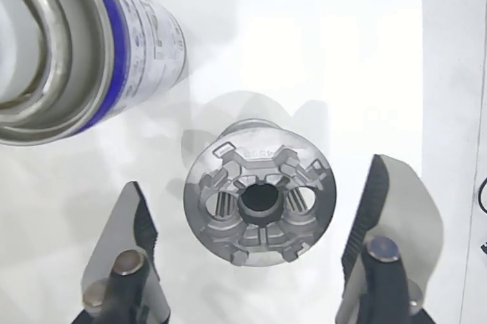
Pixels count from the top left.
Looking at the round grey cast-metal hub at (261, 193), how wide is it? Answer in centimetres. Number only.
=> 5.4
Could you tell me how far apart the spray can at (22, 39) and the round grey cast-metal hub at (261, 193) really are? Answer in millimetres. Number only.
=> 84
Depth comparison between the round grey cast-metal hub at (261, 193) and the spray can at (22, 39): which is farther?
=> round grey cast-metal hub
